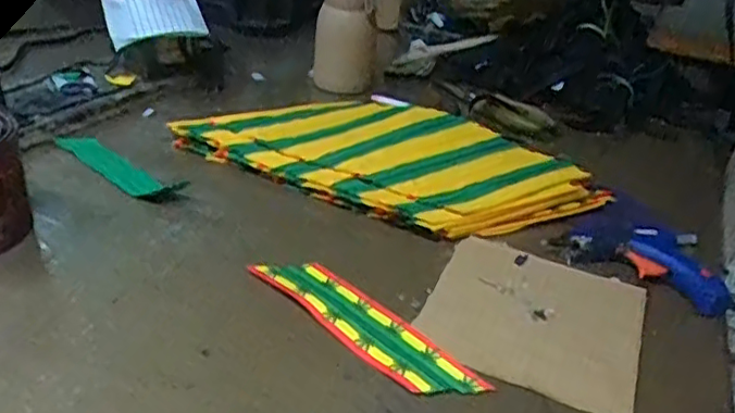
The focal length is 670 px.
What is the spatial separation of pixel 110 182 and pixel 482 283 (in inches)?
13.92

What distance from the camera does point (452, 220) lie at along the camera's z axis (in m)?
0.583

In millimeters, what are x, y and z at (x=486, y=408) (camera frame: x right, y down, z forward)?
(76, 128, 428)

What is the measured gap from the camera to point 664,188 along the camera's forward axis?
1023mm

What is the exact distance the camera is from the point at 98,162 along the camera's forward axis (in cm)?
66.6

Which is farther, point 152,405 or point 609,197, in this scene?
point 609,197

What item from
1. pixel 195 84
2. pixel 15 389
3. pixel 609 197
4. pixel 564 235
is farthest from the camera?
pixel 195 84

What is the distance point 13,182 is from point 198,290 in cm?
17.1

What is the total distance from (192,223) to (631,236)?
0.384 metres

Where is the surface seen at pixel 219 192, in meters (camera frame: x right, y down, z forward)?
(-0.137, -0.013, 0.621)

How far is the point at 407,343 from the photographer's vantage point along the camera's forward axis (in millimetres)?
467

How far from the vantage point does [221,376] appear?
1.411ft

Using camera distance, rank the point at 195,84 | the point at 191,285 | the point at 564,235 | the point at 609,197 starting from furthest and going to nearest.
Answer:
the point at 195,84, the point at 609,197, the point at 564,235, the point at 191,285

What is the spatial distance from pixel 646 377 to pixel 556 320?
0.242 feet

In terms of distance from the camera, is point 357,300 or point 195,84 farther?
point 195,84

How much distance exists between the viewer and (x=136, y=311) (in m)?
0.471

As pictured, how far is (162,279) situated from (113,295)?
3.8 centimetres

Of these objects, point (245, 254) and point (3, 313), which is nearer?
point (3, 313)

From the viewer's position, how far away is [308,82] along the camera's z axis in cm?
90.5

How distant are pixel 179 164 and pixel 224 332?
0.246 m

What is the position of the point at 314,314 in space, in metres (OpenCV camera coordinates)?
(-0.038, 0.078, 0.486)

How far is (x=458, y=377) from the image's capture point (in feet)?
1.468

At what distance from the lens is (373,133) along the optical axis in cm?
70.5
